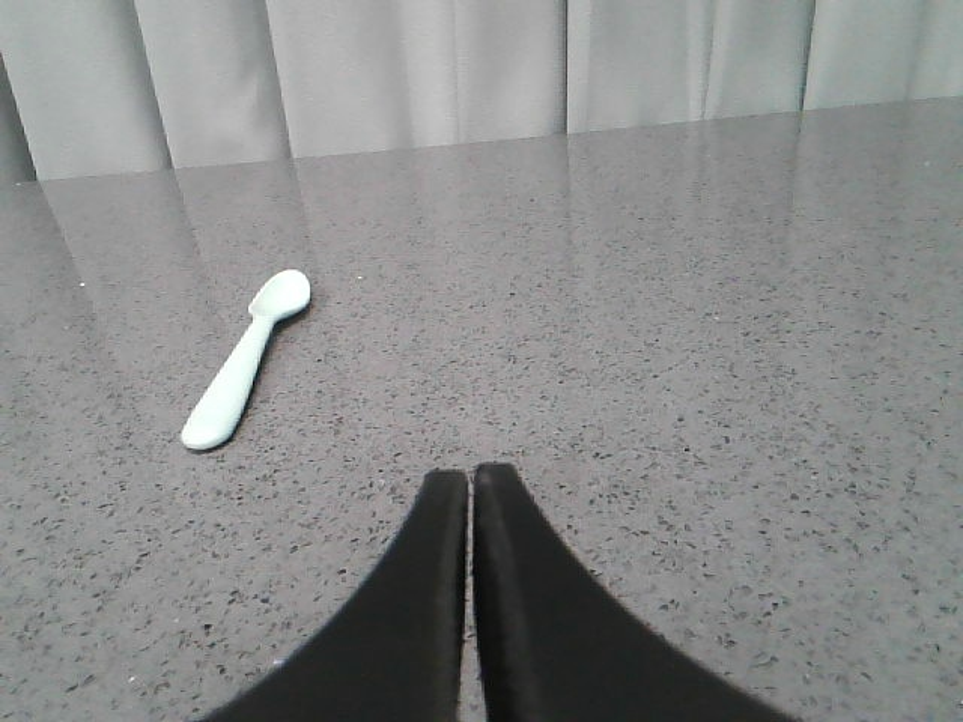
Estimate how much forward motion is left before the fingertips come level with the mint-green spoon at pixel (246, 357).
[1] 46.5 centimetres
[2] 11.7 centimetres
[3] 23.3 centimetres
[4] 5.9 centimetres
[3] 23.3 centimetres
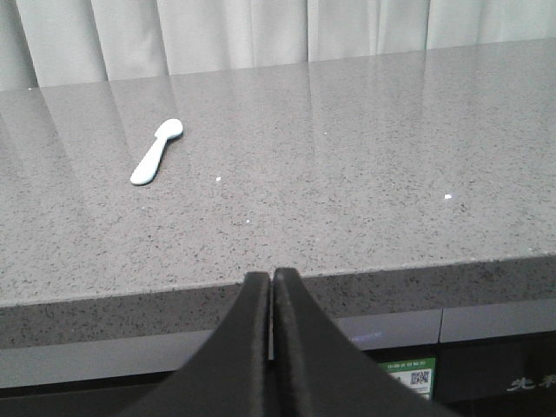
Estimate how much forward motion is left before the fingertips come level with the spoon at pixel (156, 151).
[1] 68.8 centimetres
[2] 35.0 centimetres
[2] 35.0 centimetres
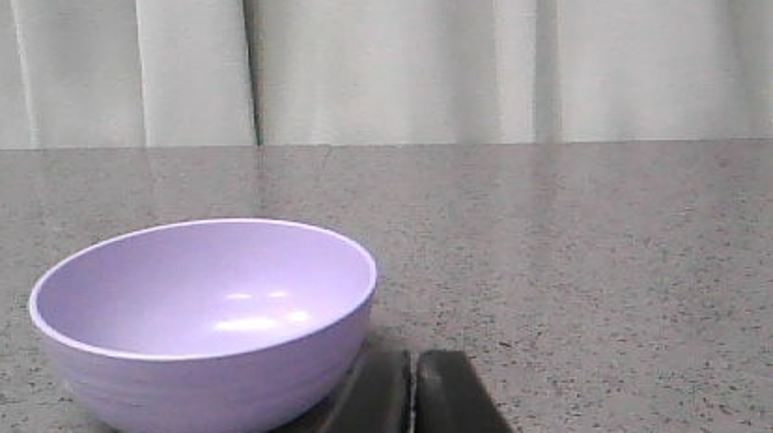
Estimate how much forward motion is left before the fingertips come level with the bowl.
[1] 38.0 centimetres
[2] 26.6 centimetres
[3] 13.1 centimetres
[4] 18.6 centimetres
[2] 26.6 centimetres
